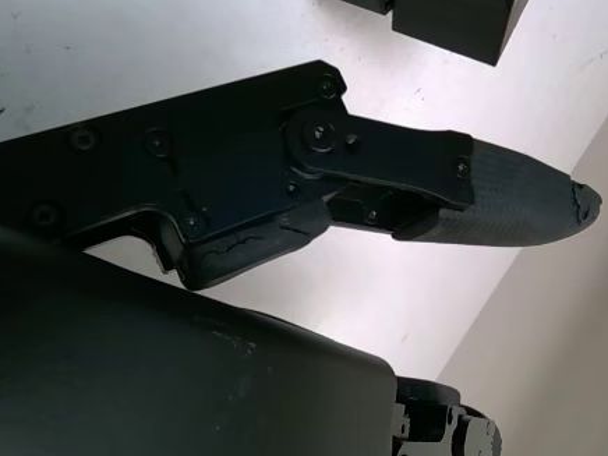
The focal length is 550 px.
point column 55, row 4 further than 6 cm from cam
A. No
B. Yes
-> B
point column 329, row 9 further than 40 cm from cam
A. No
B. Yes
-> A
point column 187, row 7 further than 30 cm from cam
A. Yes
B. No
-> B
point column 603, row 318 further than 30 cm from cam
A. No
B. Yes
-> B
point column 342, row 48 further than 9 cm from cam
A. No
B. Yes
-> B
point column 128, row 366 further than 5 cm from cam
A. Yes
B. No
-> A
